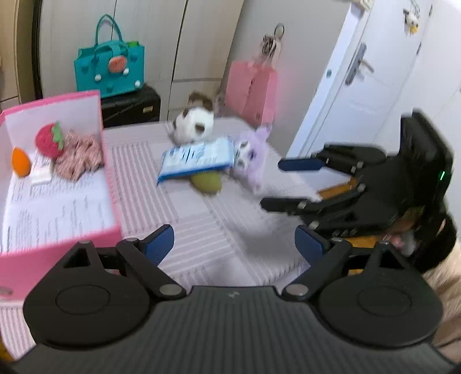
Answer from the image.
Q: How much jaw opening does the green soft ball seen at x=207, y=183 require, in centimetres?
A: ~4.7 cm
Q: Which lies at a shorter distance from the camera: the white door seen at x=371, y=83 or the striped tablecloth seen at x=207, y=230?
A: the striped tablecloth
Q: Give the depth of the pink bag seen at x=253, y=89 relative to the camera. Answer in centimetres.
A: ~97.7 cm
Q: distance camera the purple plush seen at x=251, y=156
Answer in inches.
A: ~14.3 in
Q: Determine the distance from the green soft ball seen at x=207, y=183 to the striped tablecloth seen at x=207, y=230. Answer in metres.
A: ~0.078 m
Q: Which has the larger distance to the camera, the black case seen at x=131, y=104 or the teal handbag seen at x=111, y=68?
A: the black case
